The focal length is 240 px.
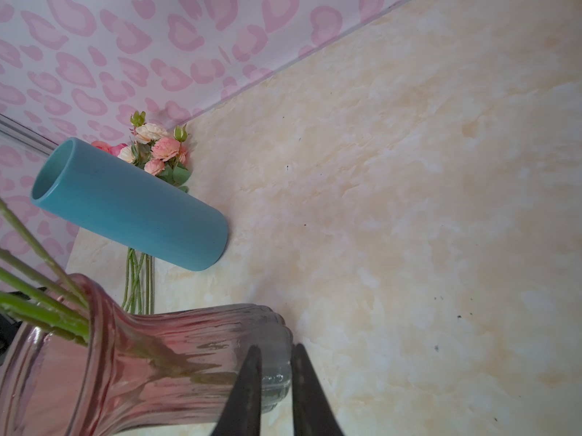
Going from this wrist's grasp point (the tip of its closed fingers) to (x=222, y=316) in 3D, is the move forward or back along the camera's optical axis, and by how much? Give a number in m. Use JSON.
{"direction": "forward", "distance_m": 0.119}

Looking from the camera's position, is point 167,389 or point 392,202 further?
point 392,202

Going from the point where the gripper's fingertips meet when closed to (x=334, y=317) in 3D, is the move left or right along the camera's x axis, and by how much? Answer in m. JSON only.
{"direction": "right", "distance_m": 0.054}

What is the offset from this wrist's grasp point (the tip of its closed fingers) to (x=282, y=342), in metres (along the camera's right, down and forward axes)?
(-0.001, 0.069, 0.157)

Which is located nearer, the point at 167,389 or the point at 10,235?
the point at 167,389

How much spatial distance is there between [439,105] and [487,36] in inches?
3.82

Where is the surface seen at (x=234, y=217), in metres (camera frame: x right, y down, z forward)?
(-0.093, -0.001, 0.389)

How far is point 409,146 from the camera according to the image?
303mm

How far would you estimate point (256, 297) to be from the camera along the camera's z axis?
1.053ft

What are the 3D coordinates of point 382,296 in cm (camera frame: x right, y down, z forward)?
(9.3, 7.5, 25.8)

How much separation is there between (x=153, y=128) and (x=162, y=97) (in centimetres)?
10.0

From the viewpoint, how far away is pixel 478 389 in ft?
0.675

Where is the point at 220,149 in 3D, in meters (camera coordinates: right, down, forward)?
(-0.138, -0.125, 0.470)

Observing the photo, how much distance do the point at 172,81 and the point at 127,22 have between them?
0.376 ft

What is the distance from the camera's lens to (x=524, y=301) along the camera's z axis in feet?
0.699

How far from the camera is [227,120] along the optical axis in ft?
1.623

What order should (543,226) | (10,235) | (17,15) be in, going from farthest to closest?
(10,235) > (17,15) > (543,226)

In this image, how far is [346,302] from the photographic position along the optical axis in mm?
271

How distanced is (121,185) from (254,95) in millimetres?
328

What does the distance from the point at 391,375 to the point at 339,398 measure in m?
0.055

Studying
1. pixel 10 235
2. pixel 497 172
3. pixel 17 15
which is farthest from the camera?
pixel 10 235

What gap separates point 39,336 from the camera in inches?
5.52

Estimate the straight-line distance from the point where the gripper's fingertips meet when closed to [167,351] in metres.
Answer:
0.099

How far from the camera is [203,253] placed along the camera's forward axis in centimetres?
33.9

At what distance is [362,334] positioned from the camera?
0.254 meters

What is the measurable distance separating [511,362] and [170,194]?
1.176ft

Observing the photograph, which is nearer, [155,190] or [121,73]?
[155,190]
